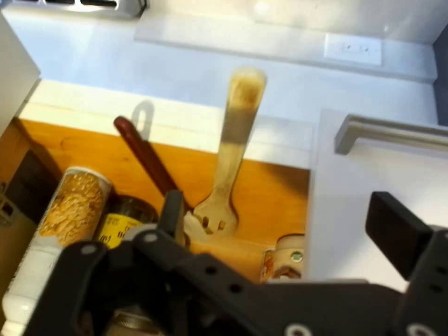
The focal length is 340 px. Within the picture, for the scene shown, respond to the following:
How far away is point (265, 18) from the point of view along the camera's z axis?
0.790m

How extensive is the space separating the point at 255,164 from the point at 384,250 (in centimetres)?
16.3

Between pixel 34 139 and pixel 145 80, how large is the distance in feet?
1.320

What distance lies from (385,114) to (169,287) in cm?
69.9

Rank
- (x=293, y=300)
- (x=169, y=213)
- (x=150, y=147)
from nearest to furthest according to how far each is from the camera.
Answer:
(x=293, y=300)
(x=169, y=213)
(x=150, y=147)

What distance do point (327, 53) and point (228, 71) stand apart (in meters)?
0.224

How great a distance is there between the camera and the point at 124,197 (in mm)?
408

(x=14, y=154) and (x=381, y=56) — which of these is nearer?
(x=14, y=154)

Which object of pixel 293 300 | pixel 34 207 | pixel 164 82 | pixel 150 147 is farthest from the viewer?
pixel 164 82

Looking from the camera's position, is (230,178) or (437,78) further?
(437,78)

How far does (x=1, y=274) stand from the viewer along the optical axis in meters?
0.330

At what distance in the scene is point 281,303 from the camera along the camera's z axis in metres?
0.079

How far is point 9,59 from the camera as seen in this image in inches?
11.21

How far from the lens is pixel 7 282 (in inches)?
13.45

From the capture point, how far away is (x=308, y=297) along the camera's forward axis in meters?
0.092

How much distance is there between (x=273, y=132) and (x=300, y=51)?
20.38 inches

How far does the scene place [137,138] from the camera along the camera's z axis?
0.287 m

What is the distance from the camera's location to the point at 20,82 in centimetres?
29.9

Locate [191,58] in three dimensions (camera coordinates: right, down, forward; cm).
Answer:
(-7.1, -23.8, 74.1)

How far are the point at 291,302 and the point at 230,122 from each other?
0.582 feet

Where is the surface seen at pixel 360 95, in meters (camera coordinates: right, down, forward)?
(0.277, -0.150, 0.714)

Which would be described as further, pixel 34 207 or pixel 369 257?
pixel 34 207

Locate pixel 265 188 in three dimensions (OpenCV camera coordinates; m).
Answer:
(0.040, 0.019, 0.335)
